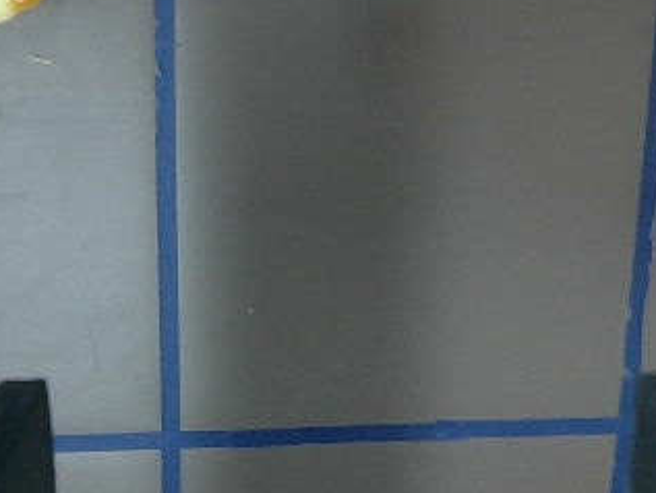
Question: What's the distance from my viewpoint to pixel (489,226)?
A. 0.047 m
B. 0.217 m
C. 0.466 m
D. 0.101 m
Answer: C.

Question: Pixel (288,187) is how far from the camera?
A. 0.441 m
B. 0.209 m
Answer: A.

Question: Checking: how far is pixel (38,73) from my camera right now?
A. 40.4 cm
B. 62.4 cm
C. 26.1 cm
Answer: A.

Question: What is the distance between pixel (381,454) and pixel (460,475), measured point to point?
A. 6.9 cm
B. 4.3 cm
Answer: B.

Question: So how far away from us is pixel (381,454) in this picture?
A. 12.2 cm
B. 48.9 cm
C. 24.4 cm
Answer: B.

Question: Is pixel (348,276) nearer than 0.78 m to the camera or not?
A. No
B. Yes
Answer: B.

